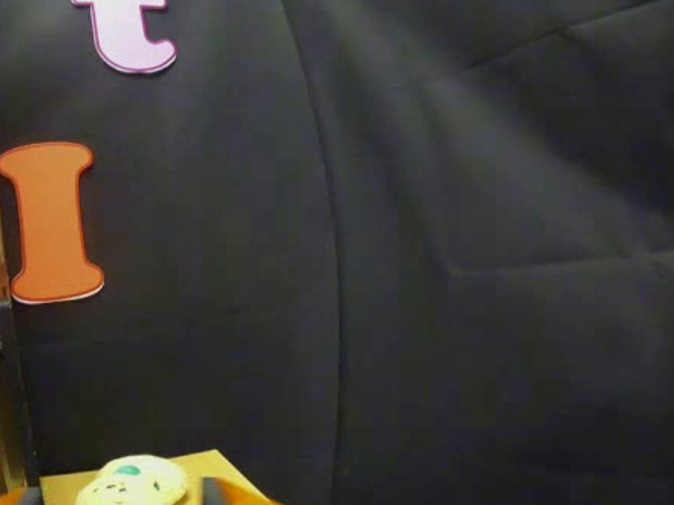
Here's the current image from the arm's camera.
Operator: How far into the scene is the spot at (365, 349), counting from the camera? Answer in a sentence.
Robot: The spot at (365, 349) has a depth from the camera of 40.1 inches.
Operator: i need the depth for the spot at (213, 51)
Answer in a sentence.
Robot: Seen from the camera, the spot at (213, 51) lies at a depth of 39.8 inches.
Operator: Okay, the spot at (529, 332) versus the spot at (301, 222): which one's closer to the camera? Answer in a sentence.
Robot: Of the spot at (529, 332) and the spot at (301, 222), the shallower in depth is the spot at (529, 332).
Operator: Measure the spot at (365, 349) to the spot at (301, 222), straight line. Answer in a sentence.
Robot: From the spot at (365, 349) to the spot at (301, 222) it is 13.0 inches.
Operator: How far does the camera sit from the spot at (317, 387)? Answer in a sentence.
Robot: The camera sees the spot at (317, 387) at a depth of 40.9 inches.
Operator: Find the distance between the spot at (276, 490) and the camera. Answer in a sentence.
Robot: The spot at (276, 490) lies at roughly 39.1 inches from the camera.
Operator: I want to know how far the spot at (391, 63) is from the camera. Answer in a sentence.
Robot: The spot at (391, 63) appears at a camera distance of 38.1 inches.
